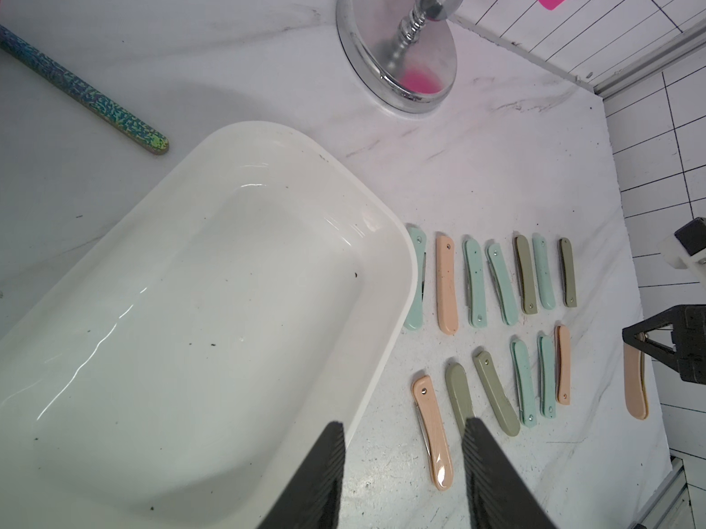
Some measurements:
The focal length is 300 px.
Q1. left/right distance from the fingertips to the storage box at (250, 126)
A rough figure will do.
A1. left: 3 in

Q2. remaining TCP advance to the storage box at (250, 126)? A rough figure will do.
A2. approximately 6 in

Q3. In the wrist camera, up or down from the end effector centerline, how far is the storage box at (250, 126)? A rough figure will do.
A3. up: 3 in

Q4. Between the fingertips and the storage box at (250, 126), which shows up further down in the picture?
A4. the fingertips

